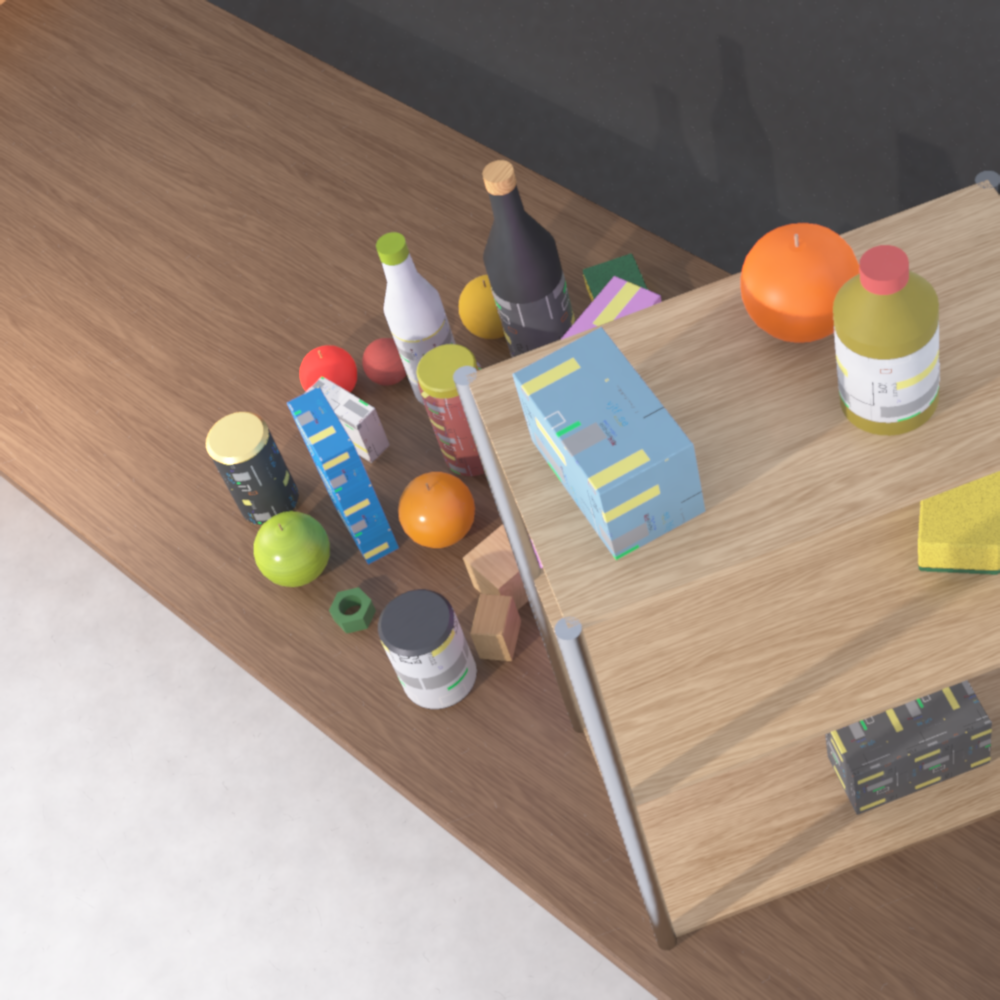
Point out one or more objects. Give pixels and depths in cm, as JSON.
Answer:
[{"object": "box", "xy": [910, 747], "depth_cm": 158.8}, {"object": "can", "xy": [252, 467], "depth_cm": 188.5}]

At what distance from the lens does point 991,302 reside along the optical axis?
127.7 cm

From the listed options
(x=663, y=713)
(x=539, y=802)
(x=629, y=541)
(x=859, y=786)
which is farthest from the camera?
(x=539, y=802)

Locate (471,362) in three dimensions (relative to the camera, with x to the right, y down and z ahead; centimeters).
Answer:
(-2.9, -13.8, 184.9)

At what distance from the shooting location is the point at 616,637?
1.49m

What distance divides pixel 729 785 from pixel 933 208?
0.60 metres

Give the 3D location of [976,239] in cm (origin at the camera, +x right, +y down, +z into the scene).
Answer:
(33.9, -18.5, 131.2)

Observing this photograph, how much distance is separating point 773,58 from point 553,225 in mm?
325

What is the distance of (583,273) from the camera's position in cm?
205.2

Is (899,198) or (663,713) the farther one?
(899,198)

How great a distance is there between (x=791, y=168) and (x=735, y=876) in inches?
33.65

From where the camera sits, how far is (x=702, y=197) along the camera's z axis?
7.452ft

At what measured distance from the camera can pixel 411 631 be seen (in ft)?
5.66

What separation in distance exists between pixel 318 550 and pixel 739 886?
550 mm

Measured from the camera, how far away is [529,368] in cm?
122.4

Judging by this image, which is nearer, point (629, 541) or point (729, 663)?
point (629, 541)

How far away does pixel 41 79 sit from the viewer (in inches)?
97.70

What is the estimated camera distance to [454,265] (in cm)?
213.6
